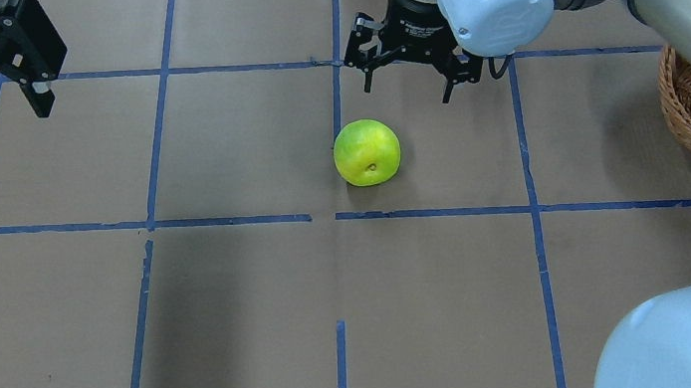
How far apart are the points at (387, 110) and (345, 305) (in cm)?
28.3
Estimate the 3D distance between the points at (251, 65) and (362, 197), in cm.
26.2
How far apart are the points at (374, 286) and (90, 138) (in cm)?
44.3
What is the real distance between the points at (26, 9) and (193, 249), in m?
0.469
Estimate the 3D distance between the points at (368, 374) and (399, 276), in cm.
12.7
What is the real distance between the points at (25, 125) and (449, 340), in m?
0.645
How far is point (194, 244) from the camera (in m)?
0.879
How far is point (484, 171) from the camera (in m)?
0.901
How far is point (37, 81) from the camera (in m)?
0.484
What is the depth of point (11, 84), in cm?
99.5
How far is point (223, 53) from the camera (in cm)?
99.8
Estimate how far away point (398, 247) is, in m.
0.863
